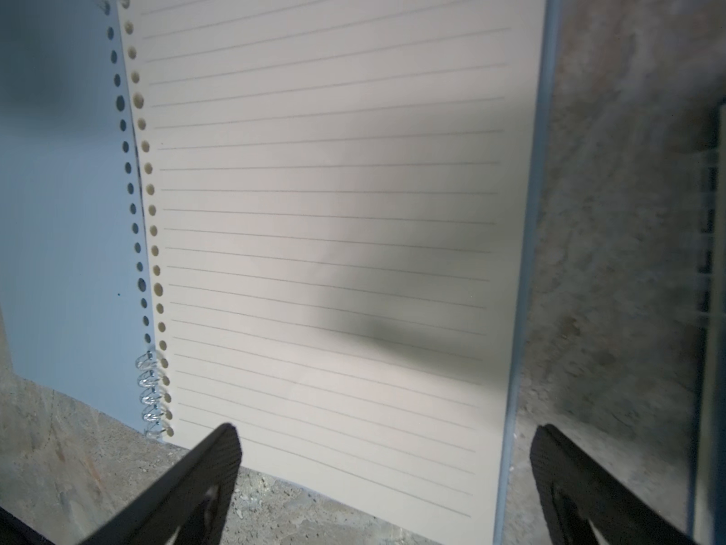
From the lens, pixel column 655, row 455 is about 3.7 inches away.
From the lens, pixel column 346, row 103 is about 4.6 inches away.
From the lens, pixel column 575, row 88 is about 3.5 inches away.
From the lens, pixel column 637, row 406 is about 3.7 inches away.
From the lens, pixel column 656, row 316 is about 3.5 inches away.
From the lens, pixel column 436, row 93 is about 4.1 inches away.
